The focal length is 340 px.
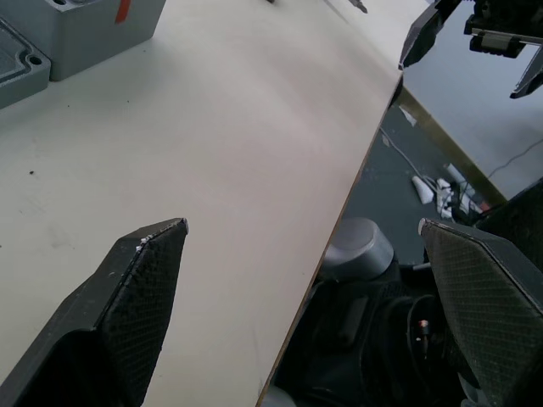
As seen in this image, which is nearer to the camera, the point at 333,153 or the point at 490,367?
the point at 490,367

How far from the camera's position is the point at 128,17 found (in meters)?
0.168

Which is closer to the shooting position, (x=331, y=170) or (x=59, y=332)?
(x=59, y=332)

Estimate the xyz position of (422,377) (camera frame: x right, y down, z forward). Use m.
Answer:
(0.119, 0.137, 0.259)

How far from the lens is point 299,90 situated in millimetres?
268

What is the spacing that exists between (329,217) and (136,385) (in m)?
0.166

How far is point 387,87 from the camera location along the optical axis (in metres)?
0.351

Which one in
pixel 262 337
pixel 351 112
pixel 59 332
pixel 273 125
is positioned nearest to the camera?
pixel 59 332

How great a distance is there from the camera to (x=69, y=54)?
0.489ft

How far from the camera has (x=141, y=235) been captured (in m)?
0.077

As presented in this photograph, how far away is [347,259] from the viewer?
392 mm

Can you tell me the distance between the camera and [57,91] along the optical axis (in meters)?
0.151

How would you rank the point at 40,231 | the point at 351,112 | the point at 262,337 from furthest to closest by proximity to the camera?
the point at 351,112 → the point at 262,337 → the point at 40,231

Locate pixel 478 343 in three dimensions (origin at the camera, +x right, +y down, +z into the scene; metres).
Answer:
(0.046, 0.031, 0.073)

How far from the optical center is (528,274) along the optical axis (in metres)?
0.064

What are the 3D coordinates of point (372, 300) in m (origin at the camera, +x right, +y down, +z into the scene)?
(0.097, 0.094, 0.319)

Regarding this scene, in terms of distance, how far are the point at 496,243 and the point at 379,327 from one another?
0.245m

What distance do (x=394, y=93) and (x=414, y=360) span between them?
282 millimetres

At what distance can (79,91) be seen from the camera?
0.157 meters

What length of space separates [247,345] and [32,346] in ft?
0.331

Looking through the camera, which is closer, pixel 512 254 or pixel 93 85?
pixel 512 254

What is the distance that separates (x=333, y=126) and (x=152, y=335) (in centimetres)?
22.5

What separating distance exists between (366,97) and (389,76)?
7.8 centimetres
